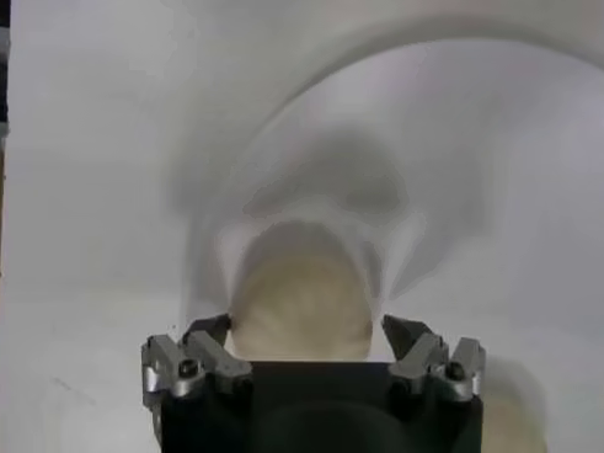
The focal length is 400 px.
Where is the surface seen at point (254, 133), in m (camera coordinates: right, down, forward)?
(-0.029, -0.056, 0.242)

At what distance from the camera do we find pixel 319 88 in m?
0.22

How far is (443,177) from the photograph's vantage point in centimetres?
23.9

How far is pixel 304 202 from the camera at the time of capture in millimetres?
233

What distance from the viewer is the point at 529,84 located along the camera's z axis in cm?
22.4

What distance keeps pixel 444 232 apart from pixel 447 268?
0.89 inches

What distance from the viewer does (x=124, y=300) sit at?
0.24m

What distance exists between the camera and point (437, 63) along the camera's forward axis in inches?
8.67

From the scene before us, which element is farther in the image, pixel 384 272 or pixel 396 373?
pixel 384 272

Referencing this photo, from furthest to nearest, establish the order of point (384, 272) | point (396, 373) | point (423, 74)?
1. point (384, 272)
2. point (423, 74)
3. point (396, 373)

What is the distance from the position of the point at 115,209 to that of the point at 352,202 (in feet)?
0.47

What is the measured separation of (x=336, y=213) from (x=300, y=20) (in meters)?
0.12

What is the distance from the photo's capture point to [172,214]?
24.3cm

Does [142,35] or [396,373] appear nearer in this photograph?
[396,373]

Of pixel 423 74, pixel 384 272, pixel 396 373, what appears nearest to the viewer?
pixel 396 373

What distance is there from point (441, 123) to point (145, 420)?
0.26 meters

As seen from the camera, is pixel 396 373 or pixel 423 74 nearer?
pixel 396 373

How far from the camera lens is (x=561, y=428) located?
25.7 centimetres

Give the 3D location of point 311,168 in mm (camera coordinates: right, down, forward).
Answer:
(5, -33, 228)

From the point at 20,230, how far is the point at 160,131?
0.11 meters

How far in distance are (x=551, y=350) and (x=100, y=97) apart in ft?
1.04

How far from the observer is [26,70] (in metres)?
0.23

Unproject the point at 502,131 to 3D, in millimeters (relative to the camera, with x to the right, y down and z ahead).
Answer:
(115, -55, 234)
